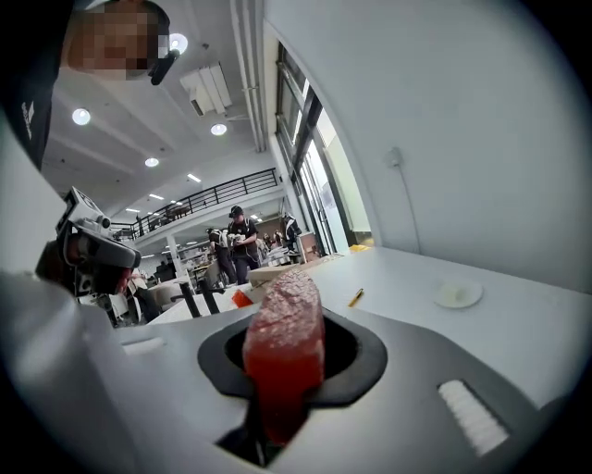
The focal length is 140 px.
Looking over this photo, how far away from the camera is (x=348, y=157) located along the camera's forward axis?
0.938m

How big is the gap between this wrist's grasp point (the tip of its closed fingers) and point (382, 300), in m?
0.403

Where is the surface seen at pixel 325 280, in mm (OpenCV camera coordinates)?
(145, 244, 659)

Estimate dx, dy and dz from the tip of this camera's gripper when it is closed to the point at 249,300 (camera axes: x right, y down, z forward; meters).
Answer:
(-0.246, 0.327, 0.585)

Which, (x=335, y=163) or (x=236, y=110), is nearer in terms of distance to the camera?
(x=335, y=163)

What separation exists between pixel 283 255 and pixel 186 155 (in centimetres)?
549.4

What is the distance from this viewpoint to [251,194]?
498.3cm

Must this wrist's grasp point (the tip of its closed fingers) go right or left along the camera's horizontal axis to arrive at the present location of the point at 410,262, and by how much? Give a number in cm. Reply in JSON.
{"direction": "right", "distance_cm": 50.5}

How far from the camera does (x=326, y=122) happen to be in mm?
1577

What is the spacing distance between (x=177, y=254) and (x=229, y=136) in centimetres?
528.3

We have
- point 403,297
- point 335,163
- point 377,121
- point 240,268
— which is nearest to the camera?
point 403,297

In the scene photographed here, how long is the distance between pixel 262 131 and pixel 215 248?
13.734ft

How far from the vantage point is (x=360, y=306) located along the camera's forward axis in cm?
37.4

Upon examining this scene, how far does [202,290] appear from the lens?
487 mm

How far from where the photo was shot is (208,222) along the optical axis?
522.1cm

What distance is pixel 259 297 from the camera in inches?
27.35

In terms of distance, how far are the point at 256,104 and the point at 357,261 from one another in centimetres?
468.2

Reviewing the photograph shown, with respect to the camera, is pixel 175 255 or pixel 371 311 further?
pixel 175 255

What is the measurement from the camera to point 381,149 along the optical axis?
2.117 feet

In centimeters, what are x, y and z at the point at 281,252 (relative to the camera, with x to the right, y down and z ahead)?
(-42.3, 64.6, 411.1)

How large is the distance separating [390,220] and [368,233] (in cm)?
86.1

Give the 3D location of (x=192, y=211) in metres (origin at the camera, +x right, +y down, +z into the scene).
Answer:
(-4.264, -0.789, 4.993)

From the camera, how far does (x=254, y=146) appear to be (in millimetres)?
4961

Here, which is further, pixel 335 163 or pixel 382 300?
pixel 335 163

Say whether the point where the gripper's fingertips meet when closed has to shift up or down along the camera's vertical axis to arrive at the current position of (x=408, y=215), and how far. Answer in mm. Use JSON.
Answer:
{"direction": "up", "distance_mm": 134}

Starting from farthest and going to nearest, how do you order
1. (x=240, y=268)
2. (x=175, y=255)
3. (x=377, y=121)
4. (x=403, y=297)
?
1. (x=175, y=255)
2. (x=240, y=268)
3. (x=377, y=121)
4. (x=403, y=297)

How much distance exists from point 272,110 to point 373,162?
13.708ft
